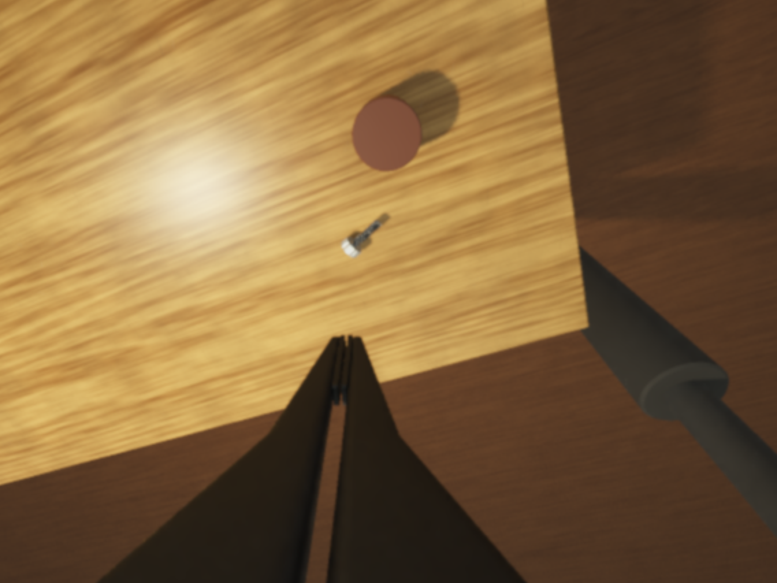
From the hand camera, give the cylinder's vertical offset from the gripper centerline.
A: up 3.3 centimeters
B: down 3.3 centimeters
A
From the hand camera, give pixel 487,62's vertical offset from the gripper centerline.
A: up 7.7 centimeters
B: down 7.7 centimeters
A
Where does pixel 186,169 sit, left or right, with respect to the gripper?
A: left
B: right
A
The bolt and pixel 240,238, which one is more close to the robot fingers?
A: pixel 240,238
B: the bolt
B
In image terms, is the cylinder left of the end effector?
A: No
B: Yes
A
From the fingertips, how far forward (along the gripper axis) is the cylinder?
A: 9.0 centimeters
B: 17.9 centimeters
B
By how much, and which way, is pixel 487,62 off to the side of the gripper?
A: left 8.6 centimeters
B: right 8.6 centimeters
B
